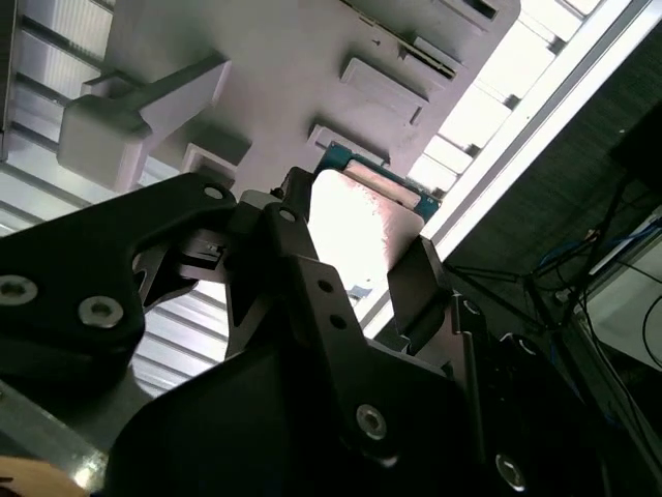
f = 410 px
Q: Which of these two is further from the camera: the surface at (90, 89), the cpu at (357, 233)?
A: The surface at (90, 89)
Q: So how far away from us is the tray at (291, 62) in this picture?
A: Around 0.262 metres
Q: Say which is more distant from the camera: the surface at (489, 77) or the surface at (395, 402).
A: The surface at (489, 77)
Q: Guess how far the surface at (289, 153) is from the lens.
A: Around 0.296 metres
